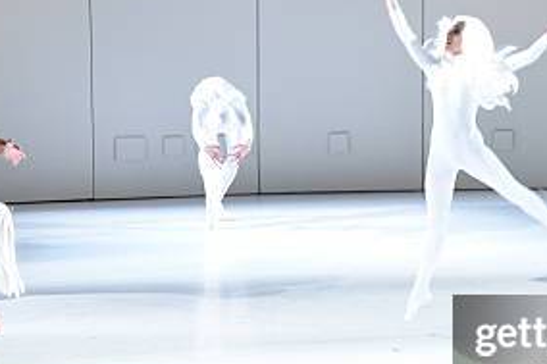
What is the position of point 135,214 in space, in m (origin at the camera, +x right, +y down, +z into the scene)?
(-1.07, 0.25, 27.04)

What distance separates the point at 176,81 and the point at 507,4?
3.12m

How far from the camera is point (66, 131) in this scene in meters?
28.9

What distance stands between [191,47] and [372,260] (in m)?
8.16

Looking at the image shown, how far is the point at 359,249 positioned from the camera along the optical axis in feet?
73.9

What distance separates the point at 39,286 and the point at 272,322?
2955 mm

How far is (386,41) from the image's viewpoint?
98.9 ft

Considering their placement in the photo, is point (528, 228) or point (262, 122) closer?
point (528, 228)

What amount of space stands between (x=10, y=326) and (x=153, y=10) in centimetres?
1214

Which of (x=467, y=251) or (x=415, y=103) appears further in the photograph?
(x=415, y=103)

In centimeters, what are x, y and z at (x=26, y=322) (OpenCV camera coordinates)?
(-123, 70, 1735)

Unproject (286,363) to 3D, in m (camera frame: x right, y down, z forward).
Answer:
(0.05, 0.79, 15.16)

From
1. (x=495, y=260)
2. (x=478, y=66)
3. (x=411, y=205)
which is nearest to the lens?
(x=478, y=66)

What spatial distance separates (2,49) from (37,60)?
1.18 feet

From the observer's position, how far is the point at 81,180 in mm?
29167

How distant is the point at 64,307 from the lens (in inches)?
721

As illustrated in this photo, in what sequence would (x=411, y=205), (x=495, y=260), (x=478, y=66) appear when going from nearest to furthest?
1. (x=478, y=66)
2. (x=495, y=260)
3. (x=411, y=205)

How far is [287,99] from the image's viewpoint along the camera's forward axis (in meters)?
29.8

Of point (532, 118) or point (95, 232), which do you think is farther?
point (532, 118)

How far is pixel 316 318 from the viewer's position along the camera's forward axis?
1735 cm

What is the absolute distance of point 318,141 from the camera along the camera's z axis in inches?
1185

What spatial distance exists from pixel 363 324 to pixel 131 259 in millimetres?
5103

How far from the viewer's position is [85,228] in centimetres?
2538
